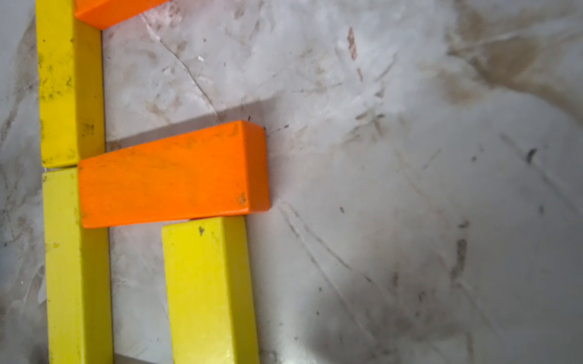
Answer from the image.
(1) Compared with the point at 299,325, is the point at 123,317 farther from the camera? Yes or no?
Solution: Yes.
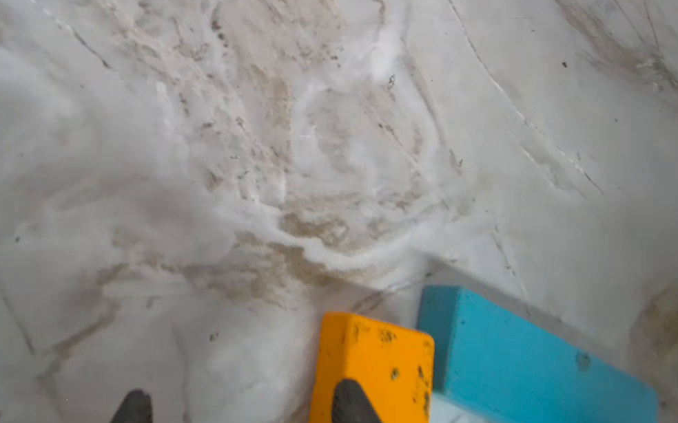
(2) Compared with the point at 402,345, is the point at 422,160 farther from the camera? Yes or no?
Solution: Yes.
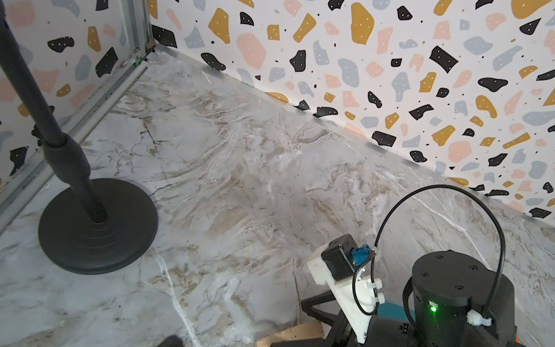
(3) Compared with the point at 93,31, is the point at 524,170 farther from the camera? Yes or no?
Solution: Yes.
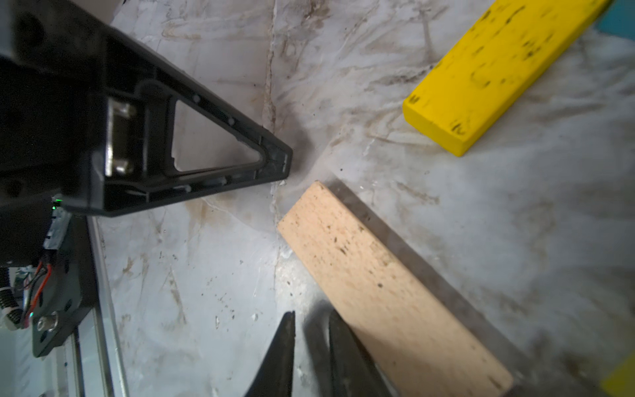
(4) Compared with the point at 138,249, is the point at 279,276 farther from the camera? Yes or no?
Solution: No.
